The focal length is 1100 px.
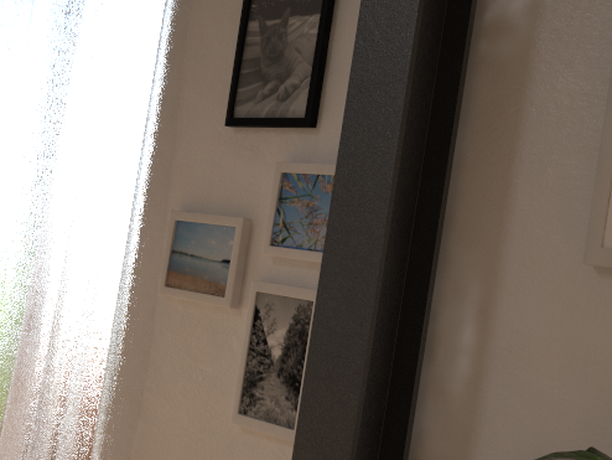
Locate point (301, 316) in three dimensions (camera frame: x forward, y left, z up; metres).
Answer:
(2.05, 0.01, -0.16)

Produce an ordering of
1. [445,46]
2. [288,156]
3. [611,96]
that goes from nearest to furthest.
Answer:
[611,96] → [445,46] → [288,156]

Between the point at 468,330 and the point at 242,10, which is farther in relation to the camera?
the point at 242,10

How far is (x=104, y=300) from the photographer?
249cm

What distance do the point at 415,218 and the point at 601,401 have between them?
0.45 metres

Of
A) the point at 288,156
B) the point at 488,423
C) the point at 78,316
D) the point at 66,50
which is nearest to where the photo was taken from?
the point at 488,423

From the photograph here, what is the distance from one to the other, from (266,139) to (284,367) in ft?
1.54

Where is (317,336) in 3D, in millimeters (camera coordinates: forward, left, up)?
(1786, -20, -174)

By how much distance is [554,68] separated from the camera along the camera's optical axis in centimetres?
173

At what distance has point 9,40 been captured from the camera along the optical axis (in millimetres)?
2790

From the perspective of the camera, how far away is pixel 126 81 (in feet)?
8.29

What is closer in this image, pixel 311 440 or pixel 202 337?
pixel 311 440

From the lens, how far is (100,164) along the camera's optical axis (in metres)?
2.59

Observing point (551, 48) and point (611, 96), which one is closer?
point (611, 96)

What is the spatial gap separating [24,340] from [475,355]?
128 centimetres

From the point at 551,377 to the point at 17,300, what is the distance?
151cm

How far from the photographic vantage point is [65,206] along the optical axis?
2.65 meters

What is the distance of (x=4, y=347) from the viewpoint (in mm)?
2698

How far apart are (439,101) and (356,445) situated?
1.92 ft

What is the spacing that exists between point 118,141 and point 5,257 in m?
0.44

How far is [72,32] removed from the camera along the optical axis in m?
2.76

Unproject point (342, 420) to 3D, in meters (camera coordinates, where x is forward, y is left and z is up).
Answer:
(1.72, -0.06, -0.30)

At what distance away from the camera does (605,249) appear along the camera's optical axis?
1587 millimetres
